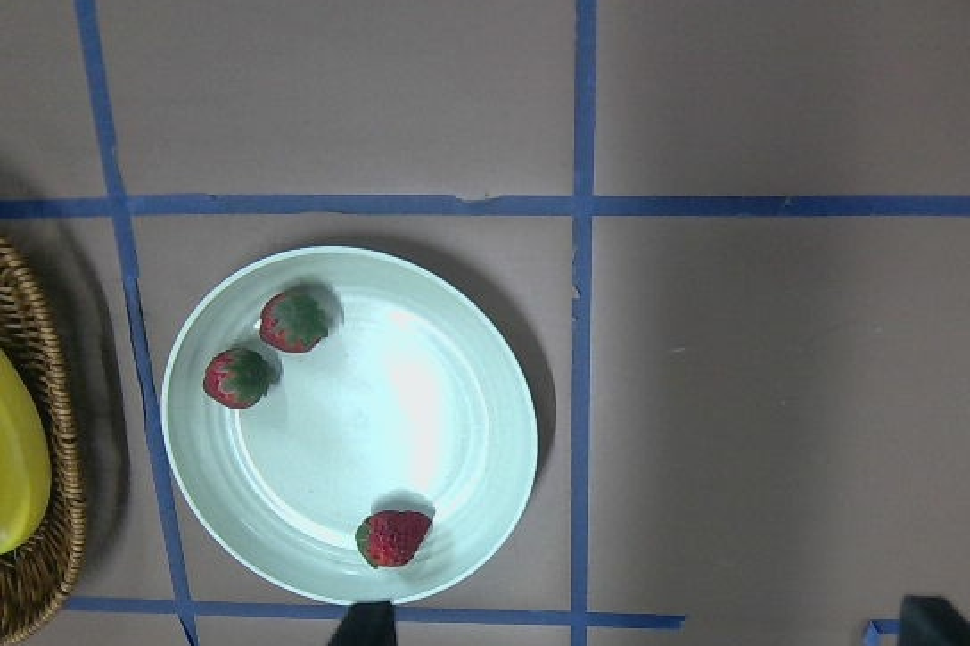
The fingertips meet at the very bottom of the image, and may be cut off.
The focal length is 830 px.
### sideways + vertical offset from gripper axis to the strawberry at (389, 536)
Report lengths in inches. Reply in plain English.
Shift 4.8 inches to the left and 3.2 inches down.

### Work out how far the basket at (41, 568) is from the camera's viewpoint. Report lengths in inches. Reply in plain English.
That's 18.5 inches.

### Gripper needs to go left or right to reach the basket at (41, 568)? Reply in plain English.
Left, that's it.

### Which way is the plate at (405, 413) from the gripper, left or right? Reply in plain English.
Left, as far as I can tell.

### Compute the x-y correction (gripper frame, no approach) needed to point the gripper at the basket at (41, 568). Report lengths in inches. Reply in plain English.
The sideways and vertical offset from the gripper's axis to the basket at (41, 568) is 12.8 inches to the left and 4.3 inches down.

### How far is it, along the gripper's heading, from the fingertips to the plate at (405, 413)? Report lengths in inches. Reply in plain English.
Approx. 11.3 inches.

